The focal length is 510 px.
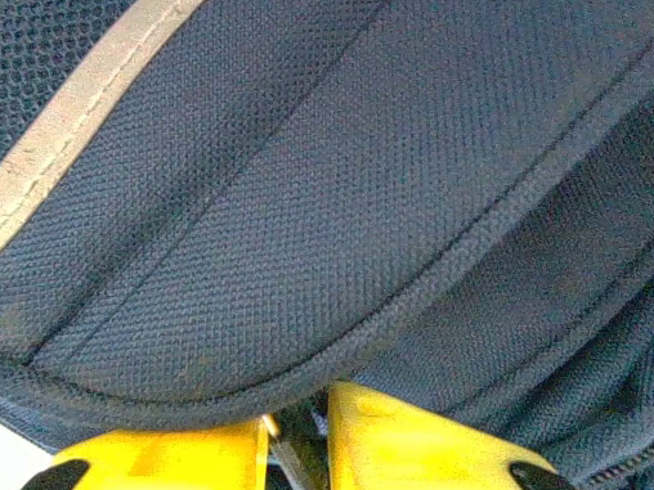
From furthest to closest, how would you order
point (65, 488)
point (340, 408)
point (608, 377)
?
point (608, 377) → point (340, 408) → point (65, 488)

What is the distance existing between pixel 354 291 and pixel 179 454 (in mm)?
32

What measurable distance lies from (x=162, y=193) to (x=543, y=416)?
0.347 ft

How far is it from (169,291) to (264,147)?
0.03 meters

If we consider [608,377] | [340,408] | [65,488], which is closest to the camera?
[65,488]

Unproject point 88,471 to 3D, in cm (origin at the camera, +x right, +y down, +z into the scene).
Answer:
(-2.9, 2.8, 6.1)

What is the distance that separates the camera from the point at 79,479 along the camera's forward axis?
0.06m

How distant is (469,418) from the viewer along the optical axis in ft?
0.40

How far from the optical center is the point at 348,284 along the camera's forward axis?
0.239 ft

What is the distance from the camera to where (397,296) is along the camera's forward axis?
2.82 inches

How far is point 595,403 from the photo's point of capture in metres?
0.13

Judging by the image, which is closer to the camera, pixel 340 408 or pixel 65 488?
pixel 65 488

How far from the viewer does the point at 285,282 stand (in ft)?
0.24

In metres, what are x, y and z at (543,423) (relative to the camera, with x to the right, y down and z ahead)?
(0.052, 0.043, 0.127)

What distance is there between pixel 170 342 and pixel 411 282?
35 millimetres

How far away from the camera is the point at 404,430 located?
74mm

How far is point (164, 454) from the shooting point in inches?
2.63

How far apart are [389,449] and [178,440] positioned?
30mm

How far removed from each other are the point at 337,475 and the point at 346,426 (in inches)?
0.42

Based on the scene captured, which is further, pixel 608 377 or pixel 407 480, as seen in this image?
pixel 608 377

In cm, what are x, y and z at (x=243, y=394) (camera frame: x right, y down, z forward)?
(-1.2, 2.1, 7.1)

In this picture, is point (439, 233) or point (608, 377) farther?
point (608, 377)

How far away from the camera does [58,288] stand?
7.2 centimetres
